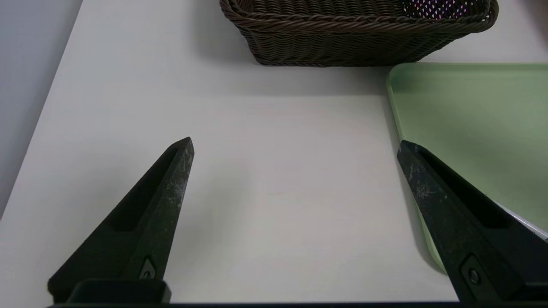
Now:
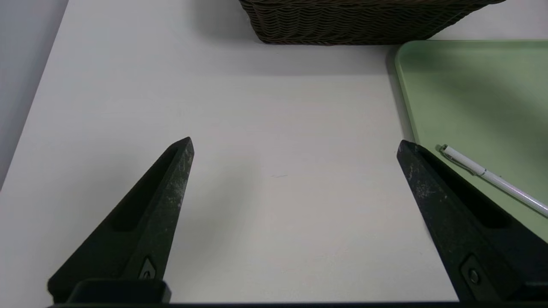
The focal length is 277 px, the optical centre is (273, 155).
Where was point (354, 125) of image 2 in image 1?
[347, 144]
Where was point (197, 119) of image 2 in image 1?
[196, 138]
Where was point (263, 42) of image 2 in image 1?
[261, 63]
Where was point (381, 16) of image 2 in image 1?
[371, 41]
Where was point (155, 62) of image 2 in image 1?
[156, 82]
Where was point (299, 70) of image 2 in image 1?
[294, 90]
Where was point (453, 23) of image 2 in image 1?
[439, 48]
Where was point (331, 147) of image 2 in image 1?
[324, 165]
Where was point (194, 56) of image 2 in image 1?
[194, 77]
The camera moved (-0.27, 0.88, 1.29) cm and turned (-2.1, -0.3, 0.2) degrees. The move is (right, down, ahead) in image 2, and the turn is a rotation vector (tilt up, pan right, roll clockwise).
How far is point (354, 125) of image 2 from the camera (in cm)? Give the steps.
Same point in image 1: (347, 144)
Lens distortion: small
Without the rotation = (347, 144) rotated by (2.1, 0.3, -0.2) degrees = (349, 134)
Parallax in y = 134 - 125 = 9 px, too small to triangulate
Estimated depth ≈ 31.0 cm
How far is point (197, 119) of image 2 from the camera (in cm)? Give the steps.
Same point in image 1: (196, 138)
Lens distortion: small
Without the rotation = (196, 138) rotated by (2.1, 0.3, -0.2) degrees = (197, 128)
Parallax in y = 128 - 119 = 9 px, too small to triangulate
Estimated depth ≈ 30.6 cm
